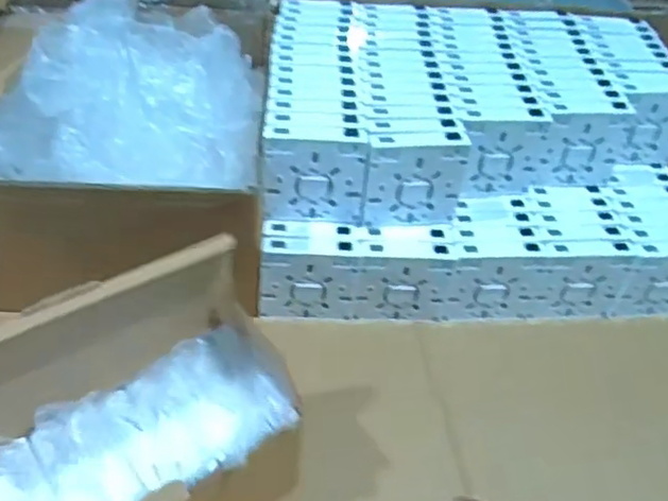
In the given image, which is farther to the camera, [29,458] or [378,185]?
[378,185]

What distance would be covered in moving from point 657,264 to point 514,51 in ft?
0.861

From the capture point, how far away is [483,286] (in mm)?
596

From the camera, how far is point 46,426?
1.295ft

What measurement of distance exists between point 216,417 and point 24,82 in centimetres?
32.5

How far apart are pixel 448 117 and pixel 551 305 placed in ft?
0.697

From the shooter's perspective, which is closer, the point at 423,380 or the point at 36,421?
the point at 36,421

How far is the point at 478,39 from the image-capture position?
0.681 m

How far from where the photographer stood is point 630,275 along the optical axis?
23.73 inches

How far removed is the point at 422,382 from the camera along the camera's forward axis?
567 millimetres

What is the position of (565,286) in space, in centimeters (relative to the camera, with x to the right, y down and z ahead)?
(22.2, 3.4, 60.7)

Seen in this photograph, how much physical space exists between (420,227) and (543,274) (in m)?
0.122

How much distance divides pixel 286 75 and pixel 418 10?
0.223 metres

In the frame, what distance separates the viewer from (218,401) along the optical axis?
1.353 ft

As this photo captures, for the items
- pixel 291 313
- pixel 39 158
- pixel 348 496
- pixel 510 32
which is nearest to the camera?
pixel 348 496

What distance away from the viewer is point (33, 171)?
527mm

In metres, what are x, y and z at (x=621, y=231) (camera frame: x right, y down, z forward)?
(0.274, -0.018, 0.605)

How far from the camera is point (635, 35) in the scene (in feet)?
2.352

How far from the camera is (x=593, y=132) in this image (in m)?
0.612

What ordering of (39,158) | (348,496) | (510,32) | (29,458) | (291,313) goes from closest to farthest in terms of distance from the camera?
1. (29,458)
2. (348,496)
3. (39,158)
4. (291,313)
5. (510,32)

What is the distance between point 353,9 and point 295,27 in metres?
0.081

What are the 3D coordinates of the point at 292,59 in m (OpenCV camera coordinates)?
(-0.040, -0.185, 0.616)

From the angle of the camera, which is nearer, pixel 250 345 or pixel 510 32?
pixel 250 345
